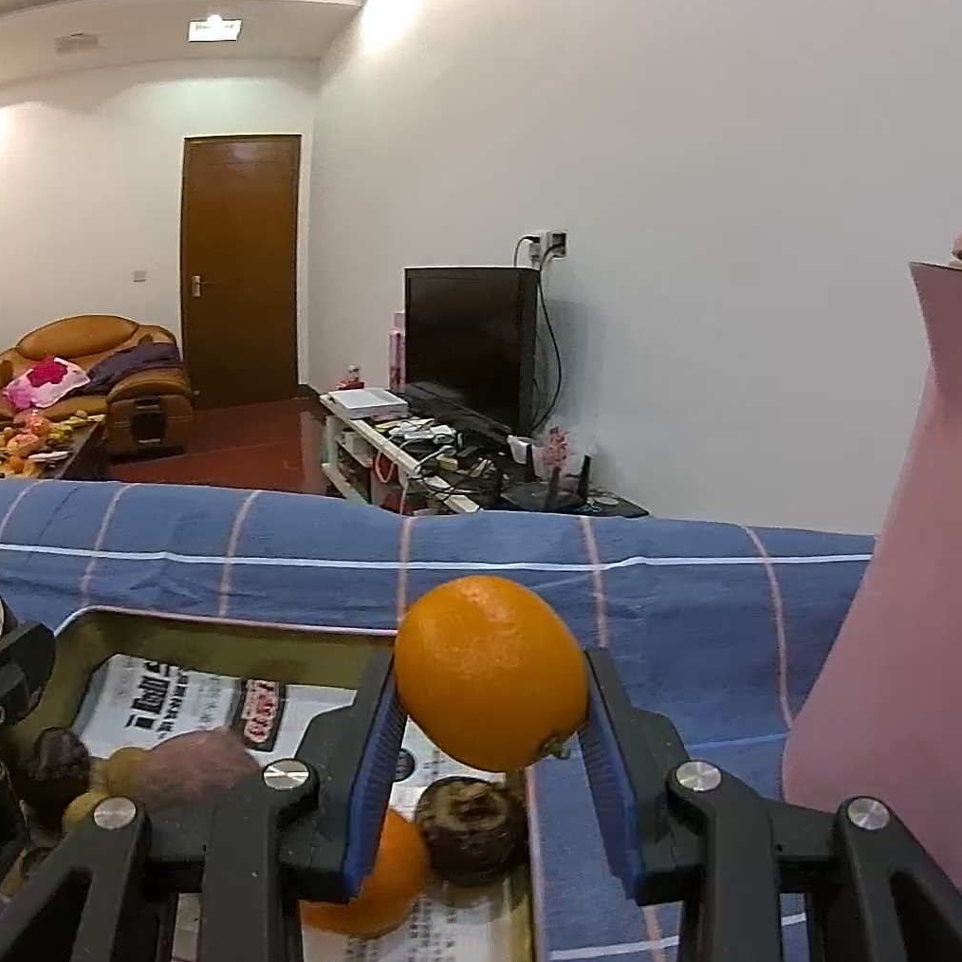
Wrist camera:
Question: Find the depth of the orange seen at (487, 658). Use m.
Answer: Estimated at 0.099 meters.

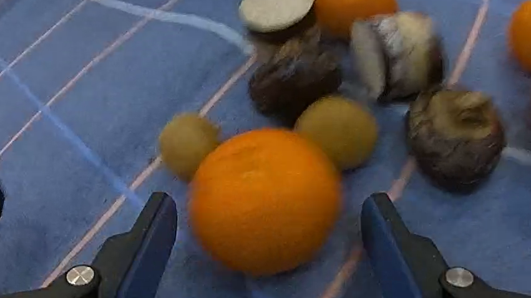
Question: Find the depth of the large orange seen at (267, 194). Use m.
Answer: Estimated at 0.101 meters.

